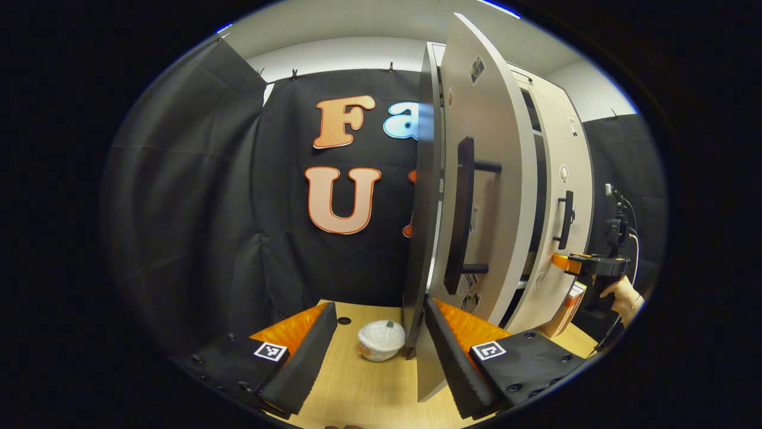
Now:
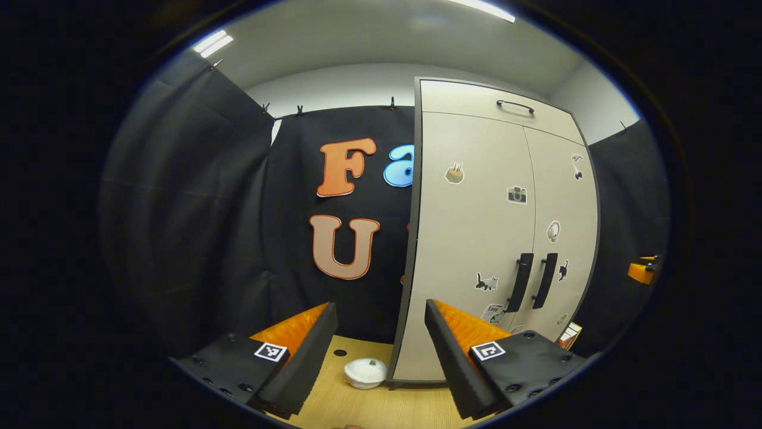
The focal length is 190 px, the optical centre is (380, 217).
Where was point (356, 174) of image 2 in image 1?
[355, 126]
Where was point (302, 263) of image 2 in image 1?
[296, 223]
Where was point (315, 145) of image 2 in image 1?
[311, 102]
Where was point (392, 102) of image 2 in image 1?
[390, 66]
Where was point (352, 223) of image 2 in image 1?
[352, 172]
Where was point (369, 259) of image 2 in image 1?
[370, 210]
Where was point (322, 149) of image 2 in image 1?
[319, 105]
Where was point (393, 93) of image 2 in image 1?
[392, 59]
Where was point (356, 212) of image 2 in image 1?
[356, 162]
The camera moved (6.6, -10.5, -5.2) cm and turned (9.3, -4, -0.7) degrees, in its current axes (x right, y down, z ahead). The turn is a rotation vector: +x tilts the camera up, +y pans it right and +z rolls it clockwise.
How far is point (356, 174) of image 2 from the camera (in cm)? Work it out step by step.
Same point in image 1: (355, 126)
Lens distortion: too large to triangulate
Estimated depth ≈ 88.8 cm
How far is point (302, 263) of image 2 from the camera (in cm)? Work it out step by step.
Same point in image 1: (296, 223)
Lens distortion: too large to triangulate
Estimated depth ≈ 88.9 cm
